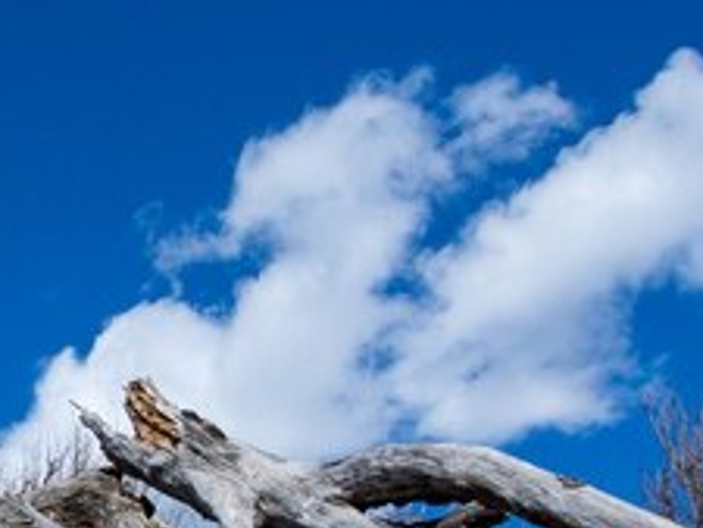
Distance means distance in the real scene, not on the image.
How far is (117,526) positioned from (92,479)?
491mm

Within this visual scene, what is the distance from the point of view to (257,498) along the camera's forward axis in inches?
268

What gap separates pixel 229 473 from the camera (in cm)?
693

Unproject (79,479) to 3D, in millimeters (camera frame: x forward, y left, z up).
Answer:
(7203, 1262, -1002)

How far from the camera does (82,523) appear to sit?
7.00m

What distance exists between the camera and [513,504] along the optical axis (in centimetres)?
691

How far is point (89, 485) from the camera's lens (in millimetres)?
7128

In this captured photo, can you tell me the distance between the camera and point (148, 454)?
701 cm

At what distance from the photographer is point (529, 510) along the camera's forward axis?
271 inches

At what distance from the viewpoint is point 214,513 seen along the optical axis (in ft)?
22.0

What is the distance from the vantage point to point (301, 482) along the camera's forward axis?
6.96 meters

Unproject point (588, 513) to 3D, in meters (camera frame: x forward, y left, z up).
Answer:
(6.68, -1.02, -1.08)

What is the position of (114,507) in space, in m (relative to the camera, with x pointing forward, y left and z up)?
(6.94, 1.06, -1.09)
